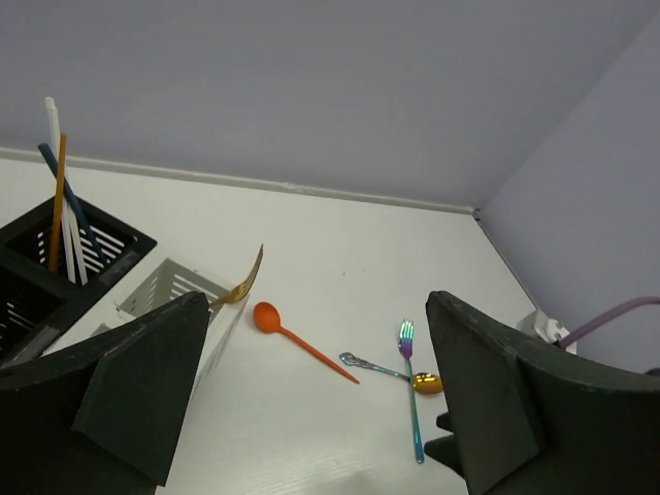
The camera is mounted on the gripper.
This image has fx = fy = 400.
Q: If the orange spoon at pixel <266, 318> is struck on the side facing away from the black caddy at pixel <98, 248>, which way does it get knocked from the camera's view, left or right?
A: left
Q: From the camera's angle, does the black caddy at pixel <98, 248> head right if it's pushed away from the gold fork at pixel <249, 282>?
A: no
Q: Holding the orange spoon at pixel <266, 318> still, which way must the gripper be shifted, left or right as the camera sees it, to end up at the orange spoon at pixel <266, 318>?
A: left
